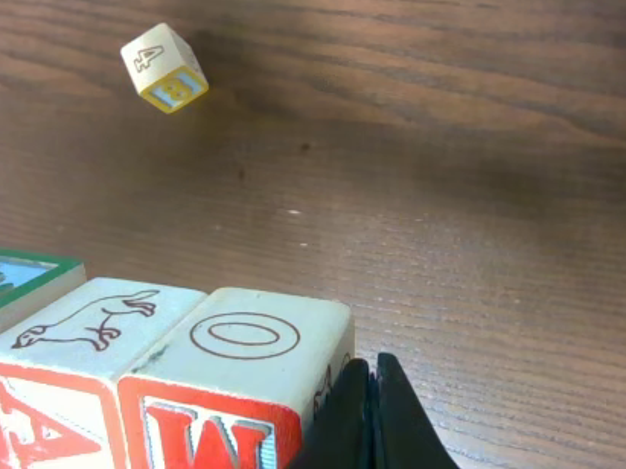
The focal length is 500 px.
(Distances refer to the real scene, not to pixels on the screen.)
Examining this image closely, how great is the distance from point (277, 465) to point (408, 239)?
6.80 inches

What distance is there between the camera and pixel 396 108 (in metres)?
0.25

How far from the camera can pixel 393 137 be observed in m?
0.25

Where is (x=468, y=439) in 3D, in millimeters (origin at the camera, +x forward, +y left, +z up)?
(216, -69, -91)

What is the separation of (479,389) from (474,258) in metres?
0.06

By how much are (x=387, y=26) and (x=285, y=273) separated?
0.14m

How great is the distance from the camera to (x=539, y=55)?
23.1 cm

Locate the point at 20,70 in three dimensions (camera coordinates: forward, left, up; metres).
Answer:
(0.331, 0.187, 0.106)

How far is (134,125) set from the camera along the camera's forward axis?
0.974ft

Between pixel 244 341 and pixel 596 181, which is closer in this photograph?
pixel 244 341

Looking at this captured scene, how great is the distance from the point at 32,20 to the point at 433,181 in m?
0.29

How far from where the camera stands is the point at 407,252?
0.777ft

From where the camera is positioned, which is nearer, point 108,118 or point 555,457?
point 555,457

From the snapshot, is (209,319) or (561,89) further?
(561,89)

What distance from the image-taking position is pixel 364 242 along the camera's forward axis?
0.24 metres

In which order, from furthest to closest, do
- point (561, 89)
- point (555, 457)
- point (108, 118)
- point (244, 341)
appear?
point (108, 118), point (561, 89), point (555, 457), point (244, 341)

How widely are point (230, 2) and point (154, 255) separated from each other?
153mm

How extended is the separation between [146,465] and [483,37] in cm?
23.8

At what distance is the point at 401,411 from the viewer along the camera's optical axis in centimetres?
7.1

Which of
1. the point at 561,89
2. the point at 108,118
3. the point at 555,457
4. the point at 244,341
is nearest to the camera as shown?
the point at 244,341

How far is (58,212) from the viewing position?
30.4cm

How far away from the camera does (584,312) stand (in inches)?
8.21

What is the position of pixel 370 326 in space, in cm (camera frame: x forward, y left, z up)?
(23.7, -2.8, -4.4)
